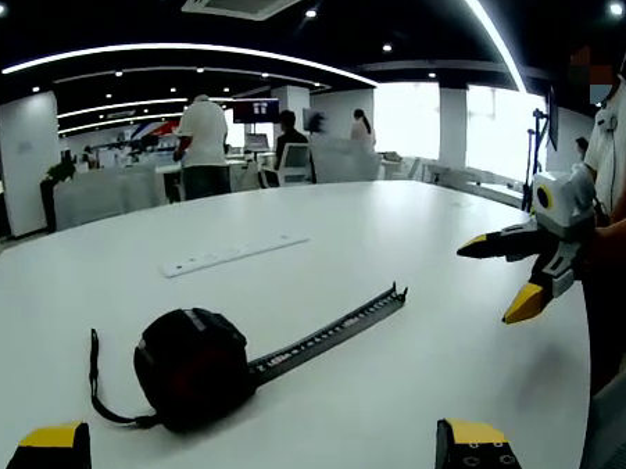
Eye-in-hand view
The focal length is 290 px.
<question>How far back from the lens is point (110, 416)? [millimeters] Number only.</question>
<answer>159</answer>
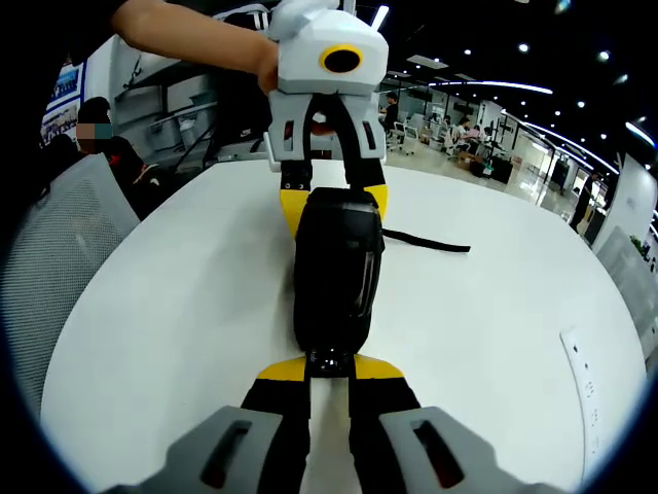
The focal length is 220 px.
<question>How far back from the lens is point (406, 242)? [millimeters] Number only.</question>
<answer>236</answer>
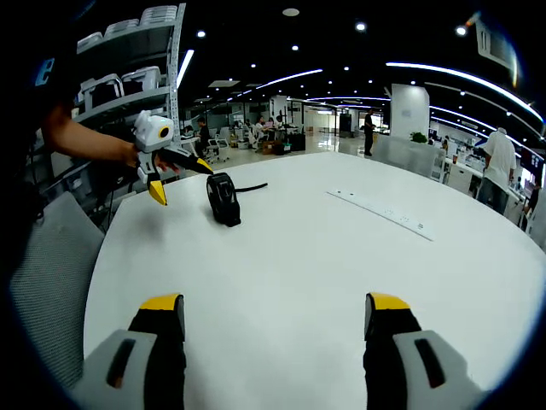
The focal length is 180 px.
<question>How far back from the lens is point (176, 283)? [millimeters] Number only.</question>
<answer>205</answer>
